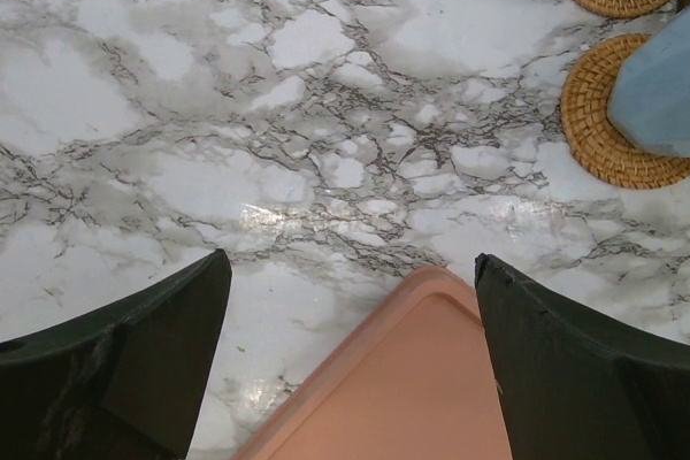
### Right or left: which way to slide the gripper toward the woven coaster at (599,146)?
For the woven coaster at (599,146), it's right.

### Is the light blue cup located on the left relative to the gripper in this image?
no

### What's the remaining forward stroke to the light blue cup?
Around 102 millimeters forward.

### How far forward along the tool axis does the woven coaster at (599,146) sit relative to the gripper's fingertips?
144 millimeters from the fingertips.

